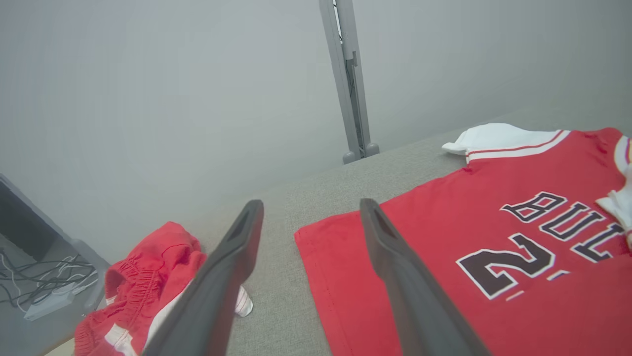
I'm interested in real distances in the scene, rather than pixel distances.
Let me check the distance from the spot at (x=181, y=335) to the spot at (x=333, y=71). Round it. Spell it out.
sixty-three centimetres
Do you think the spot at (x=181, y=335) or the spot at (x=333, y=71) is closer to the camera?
the spot at (x=181, y=335)
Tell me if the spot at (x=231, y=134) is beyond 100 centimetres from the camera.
no
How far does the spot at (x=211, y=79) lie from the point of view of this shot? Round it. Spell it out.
fifty-six centimetres
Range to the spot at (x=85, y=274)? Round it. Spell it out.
eighty-eight centimetres
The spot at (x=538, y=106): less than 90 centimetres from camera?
yes
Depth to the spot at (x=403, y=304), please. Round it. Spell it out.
six centimetres
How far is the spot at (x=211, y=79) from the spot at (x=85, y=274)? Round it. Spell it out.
ninety-two centimetres
